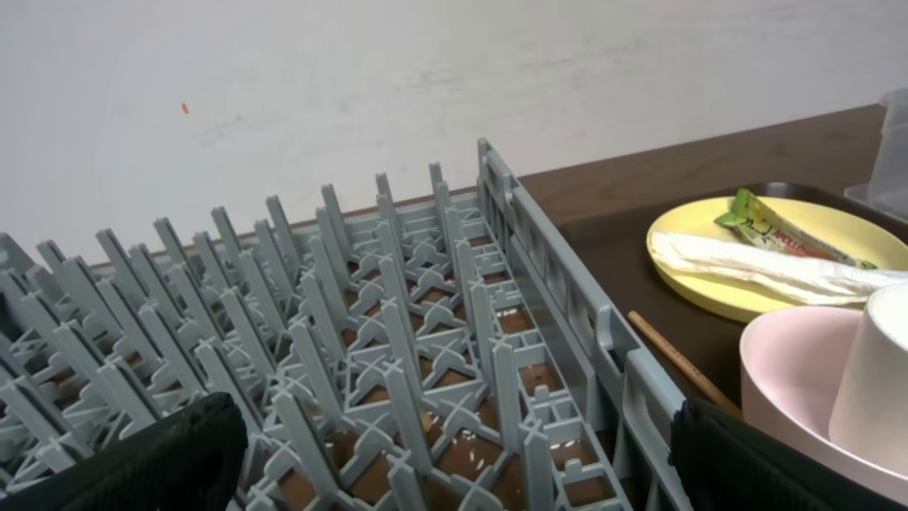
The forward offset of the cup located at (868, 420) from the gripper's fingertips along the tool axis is 8.2 centimetres.
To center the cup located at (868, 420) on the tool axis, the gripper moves 18.7 centimetres to the right and 8.5 centimetres down.
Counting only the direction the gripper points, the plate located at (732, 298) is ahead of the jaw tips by 22.9 centimetres.
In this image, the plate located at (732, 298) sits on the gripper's right.
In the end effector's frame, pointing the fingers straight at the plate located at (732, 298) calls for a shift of 21.0 centimetres to the right and 11.1 centimetres down.
